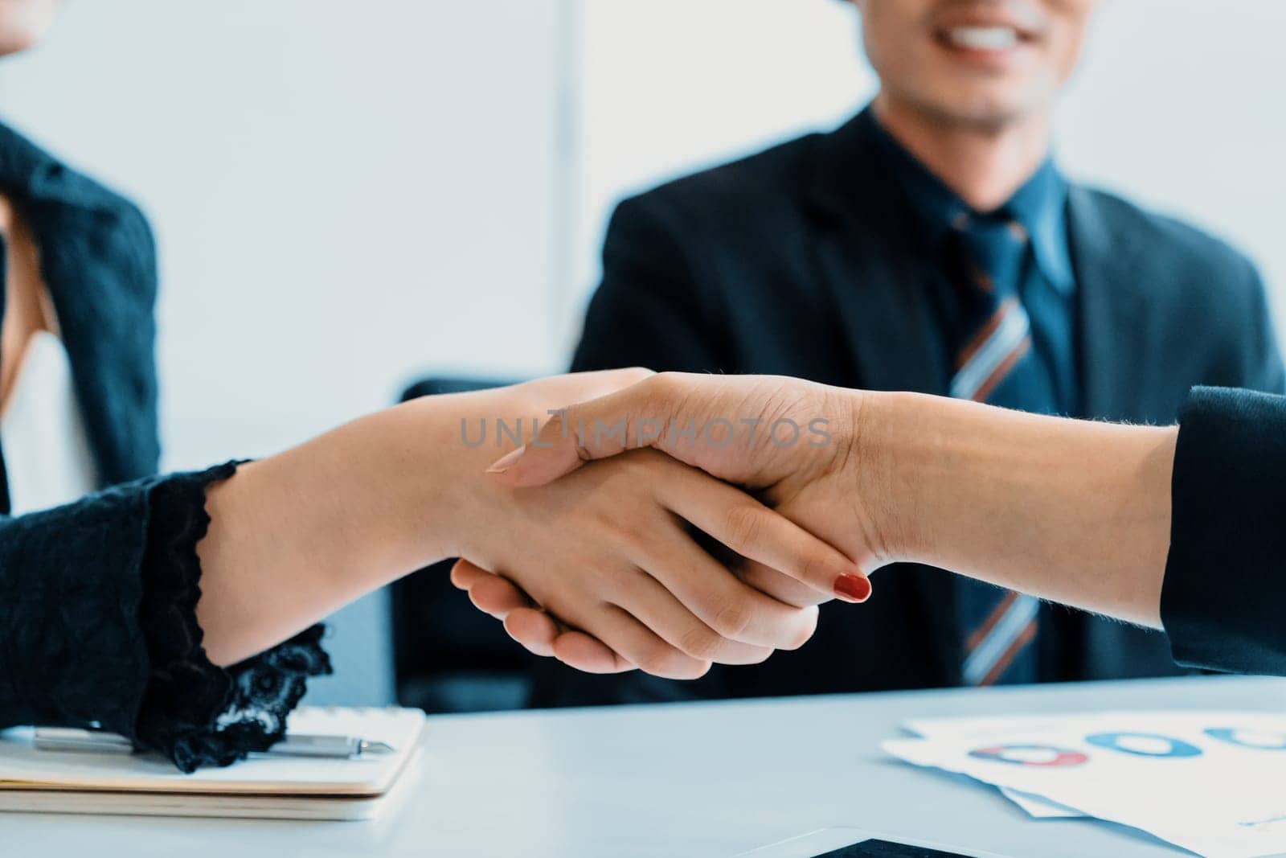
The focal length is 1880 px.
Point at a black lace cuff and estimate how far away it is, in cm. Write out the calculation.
Position in the image: (179, 658)
Edge pixels: (164, 480), (235, 761)
Size in pixels = √((235 - 164)² + (761 - 480)²) = 290 px
Real size ≈ 10.8 cm
Depth = focal length · real size / size in pixels = 1880 · 10.8 / 290 = 70.0 cm
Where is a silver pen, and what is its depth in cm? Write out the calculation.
Position in the image: (276, 750)
Edge pixels: (35, 740), (392, 748)
Size in pixels = √((392 - 35)² + (748 - 740)²) = 357 px
Real size ≈ 13.3 cm
Depth = focal length · real size / size in pixels = 1880 · 13.3 / 357 = 70.0 cm
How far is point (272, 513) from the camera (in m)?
0.728
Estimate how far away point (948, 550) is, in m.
0.716
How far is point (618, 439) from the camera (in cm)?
74.0
